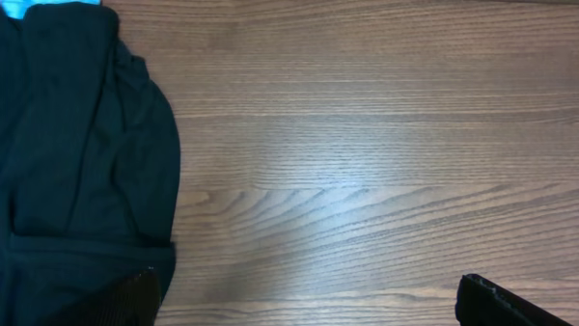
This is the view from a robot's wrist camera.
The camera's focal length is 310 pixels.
Compared with the jaws, the black garment at [91, 145] is off to the left.
In the pointing direction, the distance still to close between the jaws and the black garment at [91, 145] is 227 millimetres.
